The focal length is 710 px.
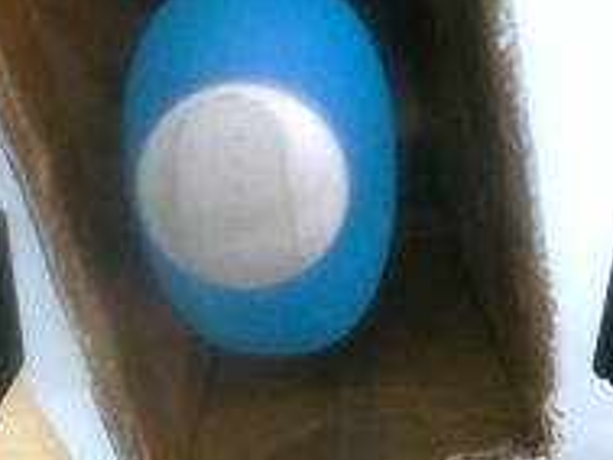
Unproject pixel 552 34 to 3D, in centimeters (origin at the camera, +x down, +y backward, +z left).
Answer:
(-7.7, -28.4, -9.5)

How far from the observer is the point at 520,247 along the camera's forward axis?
0.14 metres

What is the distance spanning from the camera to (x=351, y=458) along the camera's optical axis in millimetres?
170

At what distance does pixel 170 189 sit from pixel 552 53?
0.730 feet

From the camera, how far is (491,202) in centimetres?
15.6

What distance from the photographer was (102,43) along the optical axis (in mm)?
197

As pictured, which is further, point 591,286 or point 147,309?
point 591,286

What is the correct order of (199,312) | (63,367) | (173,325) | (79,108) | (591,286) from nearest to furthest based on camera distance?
(199,312), (79,108), (173,325), (591,286), (63,367)

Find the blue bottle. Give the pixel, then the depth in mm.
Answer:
[264,183], 106 mm

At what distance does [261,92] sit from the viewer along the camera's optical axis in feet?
0.34

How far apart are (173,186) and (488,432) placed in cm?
9.7

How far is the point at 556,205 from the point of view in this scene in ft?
1.00

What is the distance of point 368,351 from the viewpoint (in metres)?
0.21

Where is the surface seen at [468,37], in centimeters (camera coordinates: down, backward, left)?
(-3.9, -14.6, -3.2)

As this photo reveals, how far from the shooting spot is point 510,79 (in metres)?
0.13

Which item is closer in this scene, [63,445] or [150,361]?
[150,361]

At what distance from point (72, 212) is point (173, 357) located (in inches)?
2.45

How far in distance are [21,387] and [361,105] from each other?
300 mm
